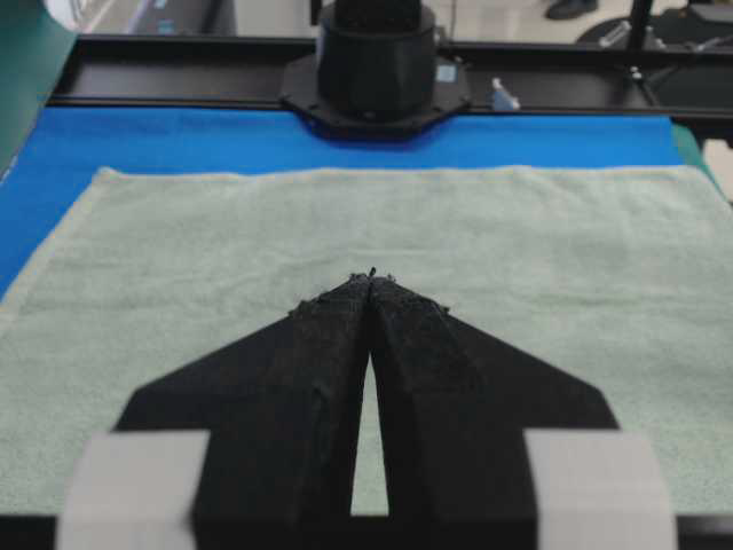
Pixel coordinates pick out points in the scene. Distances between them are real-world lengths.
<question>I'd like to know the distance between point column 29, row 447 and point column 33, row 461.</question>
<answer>0.2 centimetres</answer>
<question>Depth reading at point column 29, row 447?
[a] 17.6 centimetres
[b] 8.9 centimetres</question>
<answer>[b]</answer>
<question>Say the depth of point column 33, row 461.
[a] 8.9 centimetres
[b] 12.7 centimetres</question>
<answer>[a]</answer>
